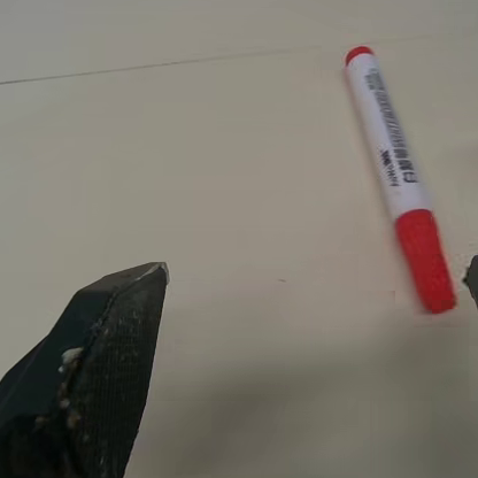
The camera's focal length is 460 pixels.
object width the red marker at x=408, y=203 ... 13 mm
the red marker at x=408, y=203 camera range ... 159 mm
